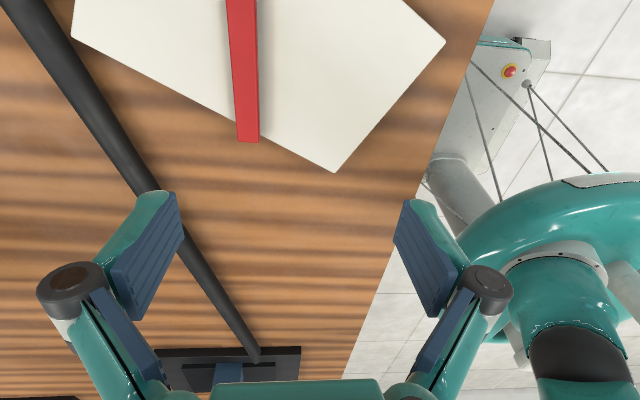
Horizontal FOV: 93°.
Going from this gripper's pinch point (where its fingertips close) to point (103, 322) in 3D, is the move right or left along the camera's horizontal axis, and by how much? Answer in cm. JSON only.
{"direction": "left", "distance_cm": 4.1}

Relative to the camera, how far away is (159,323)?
0.512 meters

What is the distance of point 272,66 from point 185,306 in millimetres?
413

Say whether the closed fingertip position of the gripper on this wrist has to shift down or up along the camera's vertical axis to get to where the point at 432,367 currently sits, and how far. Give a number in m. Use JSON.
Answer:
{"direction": "down", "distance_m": 0.033}

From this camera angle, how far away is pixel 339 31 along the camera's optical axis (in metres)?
0.209

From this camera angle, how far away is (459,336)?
0.079 meters

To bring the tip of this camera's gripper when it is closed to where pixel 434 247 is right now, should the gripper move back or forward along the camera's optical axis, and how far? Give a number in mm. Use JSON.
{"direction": "back", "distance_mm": 28}

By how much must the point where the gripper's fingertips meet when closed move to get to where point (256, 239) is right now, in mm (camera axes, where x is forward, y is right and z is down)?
(249, -69, 43)

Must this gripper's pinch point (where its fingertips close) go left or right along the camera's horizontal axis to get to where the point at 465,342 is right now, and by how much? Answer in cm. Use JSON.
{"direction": "right", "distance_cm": 5.2}

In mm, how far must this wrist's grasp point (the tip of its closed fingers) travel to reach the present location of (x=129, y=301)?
67

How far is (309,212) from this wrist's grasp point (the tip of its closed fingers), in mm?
223

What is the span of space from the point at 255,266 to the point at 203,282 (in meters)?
0.070

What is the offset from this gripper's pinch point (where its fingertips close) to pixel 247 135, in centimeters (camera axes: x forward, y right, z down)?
(10.9, -4.7, -6.0)

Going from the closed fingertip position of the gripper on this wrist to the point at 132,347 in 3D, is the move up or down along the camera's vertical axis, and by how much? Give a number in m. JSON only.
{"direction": "down", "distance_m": 0.026}

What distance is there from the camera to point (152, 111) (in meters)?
0.265

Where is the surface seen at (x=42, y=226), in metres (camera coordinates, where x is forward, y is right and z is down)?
(0.348, -0.320, 0.031)

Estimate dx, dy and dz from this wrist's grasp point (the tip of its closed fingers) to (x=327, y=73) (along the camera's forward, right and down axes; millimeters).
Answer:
(92, 18, -103)

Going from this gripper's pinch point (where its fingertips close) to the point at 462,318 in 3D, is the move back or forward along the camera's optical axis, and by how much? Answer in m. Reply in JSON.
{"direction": "back", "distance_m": 0.052}

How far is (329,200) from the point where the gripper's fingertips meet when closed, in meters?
0.214

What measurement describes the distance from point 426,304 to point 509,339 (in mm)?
765
